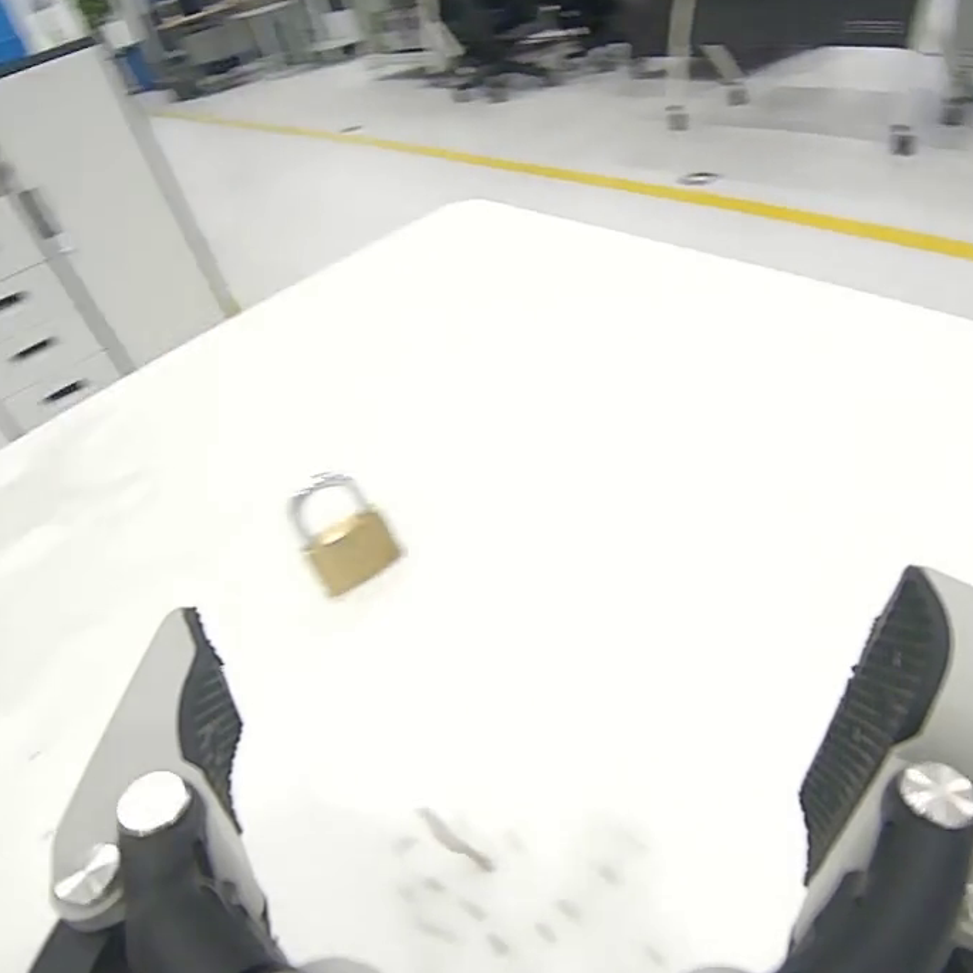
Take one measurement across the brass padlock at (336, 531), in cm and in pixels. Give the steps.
Physical size ≈ 3.9 cm
Endpoints: (304, 550), (374, 510)
Apparent size = √((374 − 304)² + (550 − 510)²) = 81 px
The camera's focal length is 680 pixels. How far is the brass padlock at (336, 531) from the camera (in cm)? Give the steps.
Depth = focal length × physical size / apparent size = 680 × 3.9 / 81 = 32.7 cm
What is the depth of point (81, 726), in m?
0.323
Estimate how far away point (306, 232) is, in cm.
295.8
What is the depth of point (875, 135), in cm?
234.9
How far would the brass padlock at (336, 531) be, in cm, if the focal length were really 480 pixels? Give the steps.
Depth = focal length × physical size / apparent size = 480 × 3.9 / 81 = 23.1 cm
